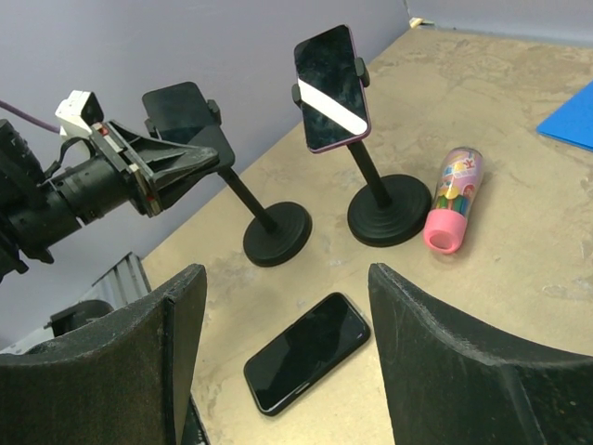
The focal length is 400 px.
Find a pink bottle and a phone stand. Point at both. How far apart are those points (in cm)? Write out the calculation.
Pink bottle: pixel (462, 164), depth ≈ 46.3 cm
Phone stand: pixel (184, 116), depth ≈ 47.6 cm
Gap across the image ≈ 32.9 cm
Depth gap = 47.6 - 46.3 = 1.3 cm
Distance = √(gap across the image² + depth gap²) = √(32.9² + 1.3²) = 32.9 cm
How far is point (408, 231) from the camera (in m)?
0.49
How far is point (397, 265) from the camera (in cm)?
47.7
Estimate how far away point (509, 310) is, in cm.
38.5
